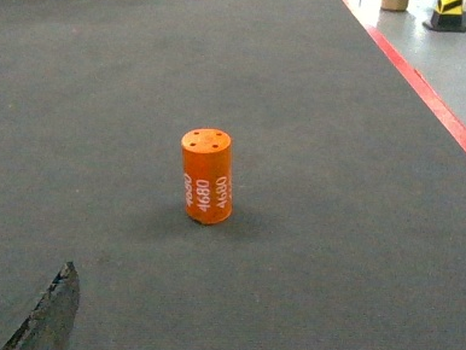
Measuring horizontal pixel position from the image's left edge, is the dark conveyor belt near (15, 117) nearer to that edge than the orange cylindrical cap near (205, 147)?
A: no
B: yes
=> B: yes
If the orange cylindrical cap near (205, 147) and the dark conveyor belt near (15, 117) traded places in a tray, with the orange cylindrical cap near (205, 147) moving to where the dark conveyor belt near (15, 117) is, which way in the image would the orange cylindrical cap near (205, 147) move, left or right?
A: right
B: left
=> B: left
